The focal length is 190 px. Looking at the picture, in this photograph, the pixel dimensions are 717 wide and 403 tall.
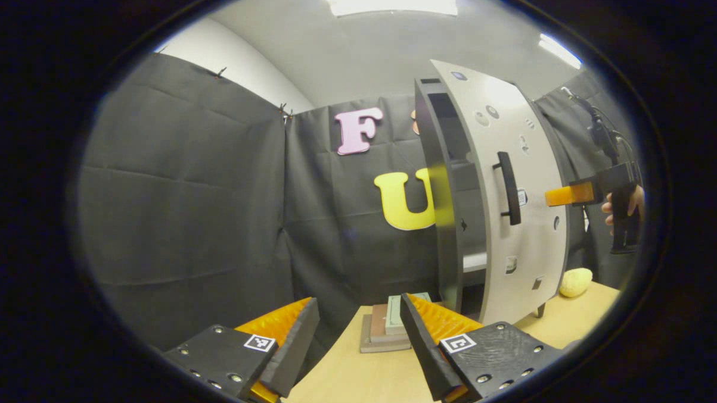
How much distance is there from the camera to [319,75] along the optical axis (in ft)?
7.03

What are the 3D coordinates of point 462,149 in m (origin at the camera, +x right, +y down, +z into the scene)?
(0.475, -0.273, 0.746)

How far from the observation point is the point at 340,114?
1202mm

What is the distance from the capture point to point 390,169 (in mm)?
1026

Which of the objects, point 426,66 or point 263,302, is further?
point 426,66

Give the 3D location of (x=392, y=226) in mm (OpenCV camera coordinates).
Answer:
(172, 144, 942)

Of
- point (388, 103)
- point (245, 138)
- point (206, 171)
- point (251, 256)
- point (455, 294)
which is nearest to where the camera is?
point (455, 294)

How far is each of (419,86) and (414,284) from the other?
1.03 meters

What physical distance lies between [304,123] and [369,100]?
0.51m

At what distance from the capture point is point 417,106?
69.9 centimetres

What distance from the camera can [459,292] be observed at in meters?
0.42

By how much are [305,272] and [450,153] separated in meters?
1.04

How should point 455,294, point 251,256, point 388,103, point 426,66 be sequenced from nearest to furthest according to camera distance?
point 455,294 → point 251,256 → point 388,103 → point 426,66

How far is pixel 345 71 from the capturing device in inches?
81.46

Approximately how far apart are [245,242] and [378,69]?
273.4cm

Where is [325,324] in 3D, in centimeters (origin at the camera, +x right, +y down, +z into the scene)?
(-21.3, 89.6, 97.5)

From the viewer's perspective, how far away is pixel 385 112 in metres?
1.15

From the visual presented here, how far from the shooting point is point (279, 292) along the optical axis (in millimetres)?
829

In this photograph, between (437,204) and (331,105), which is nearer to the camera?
(437,204)

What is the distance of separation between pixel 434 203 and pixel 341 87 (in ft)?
8.81

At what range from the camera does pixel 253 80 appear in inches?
53.17

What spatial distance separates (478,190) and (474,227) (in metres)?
0.18

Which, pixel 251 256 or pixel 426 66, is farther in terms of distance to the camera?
pixel 426 66
